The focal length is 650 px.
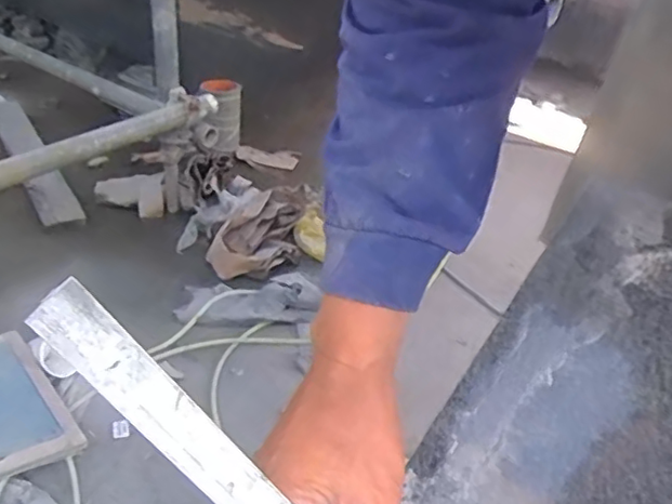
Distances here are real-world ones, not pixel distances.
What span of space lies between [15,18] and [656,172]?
260.0 centimetres

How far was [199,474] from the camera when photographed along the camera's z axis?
0.931 feet

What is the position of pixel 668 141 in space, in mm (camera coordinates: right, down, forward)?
(233, -78, 494)

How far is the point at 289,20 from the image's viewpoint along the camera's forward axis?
6.216 ft

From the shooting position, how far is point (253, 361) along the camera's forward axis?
115.9 centimetres

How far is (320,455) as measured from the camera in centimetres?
32.9

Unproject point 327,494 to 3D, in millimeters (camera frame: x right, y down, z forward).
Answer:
(-5, 123, 324)

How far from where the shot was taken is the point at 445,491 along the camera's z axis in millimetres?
406

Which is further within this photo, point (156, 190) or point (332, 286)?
point (156, 190)

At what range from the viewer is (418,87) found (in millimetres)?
345

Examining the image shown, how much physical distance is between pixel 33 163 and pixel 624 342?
1.060m

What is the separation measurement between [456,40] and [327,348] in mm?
172

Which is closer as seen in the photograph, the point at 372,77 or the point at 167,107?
the point at 372,77

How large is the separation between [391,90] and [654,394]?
9.15 inches

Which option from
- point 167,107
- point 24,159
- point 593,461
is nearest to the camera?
point 593,461

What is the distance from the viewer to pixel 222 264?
1360 mm

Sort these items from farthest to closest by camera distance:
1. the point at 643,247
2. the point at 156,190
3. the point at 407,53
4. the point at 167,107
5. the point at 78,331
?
the point at 156,190, the point at 167,107, the point at 643,247, the point at 407,53, the point at 78,331

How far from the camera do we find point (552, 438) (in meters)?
0.401

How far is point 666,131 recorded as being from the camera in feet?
1.616

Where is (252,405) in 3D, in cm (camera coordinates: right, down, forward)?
(-14.2, 25.9, 108.3)

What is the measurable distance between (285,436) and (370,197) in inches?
5.33

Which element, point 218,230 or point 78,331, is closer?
point 78,331

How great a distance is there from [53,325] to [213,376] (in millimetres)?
914
